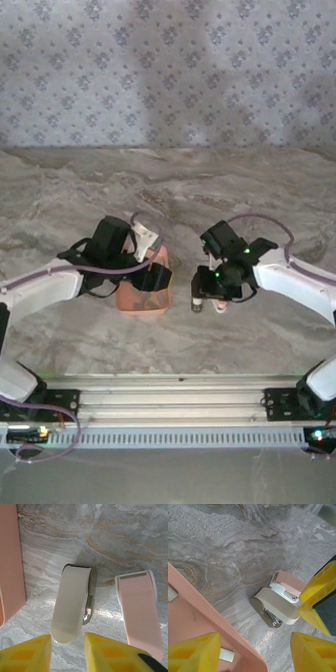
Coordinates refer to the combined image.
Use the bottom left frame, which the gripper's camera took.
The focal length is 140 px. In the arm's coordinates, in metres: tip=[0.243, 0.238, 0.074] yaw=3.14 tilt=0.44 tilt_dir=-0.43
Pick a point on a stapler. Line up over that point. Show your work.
Stapler: pixel (71, 602)
Going straight down, the gripper lands at: (72, 633)
Offset right in the picture ≈ -0.005 m
Offset up in the picture ≈ 0.020 m
Picture right, in the arm's axes = (cos(yaw), sin(yaw)) = (cos(3.14), sin(3.14)) = (-1.000, 0.002)
Picture up, in the arm's axes = (-sin(yaw), cos(yaw)) = (-0.002, -1.000)
Move = offset right × picture right + offset up × picture up = -0.005 × (-1.000, 0.002) + 0.020 × (-0.002, -1.000) = (0.005, -0.020) m
New position = tip + move = (0.243, 0.238) + (0.005, -0.020) = (0.248, 0.218) m
Length of the move = √(0.005² + (-0.020)²) = 0.021 m
Lined up before moving (within 0.02 m)? 0.021 ≥ 0.02, so no
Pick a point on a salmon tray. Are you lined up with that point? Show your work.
Salmon tray: pixel (10, 556)
Going straight down, the gripper lands at: (72, 633)
Offset right in the picture ≈ -0.075 m
Offset up in the picture ≈ 0.055 m
Picture right, in the arm's axes = (cos(yaw), sin(yaw)) = (cos(3.14), sin(3.14)) = (-1.000, 0.002)
Picture up, in the arm's axes = (-sin(yaw), cos(yaw)) = (-0.002, -1.000)
Move = offset right × picture right + offset up × picture up = -0.075 × (-1.000, 0.002) + 0.055 × (-0.002, -1.000) = (0.075, -0.055) m
New position = tip + move = (0.243, 0.238) + (0.075, -0.055) = (0.318, 0.183) m
Length of the move = √(0.075² + (-0.055)²) = 0.093 m
Lined up (within 0.02 m)? 0.093 ≥ 0.02, so no
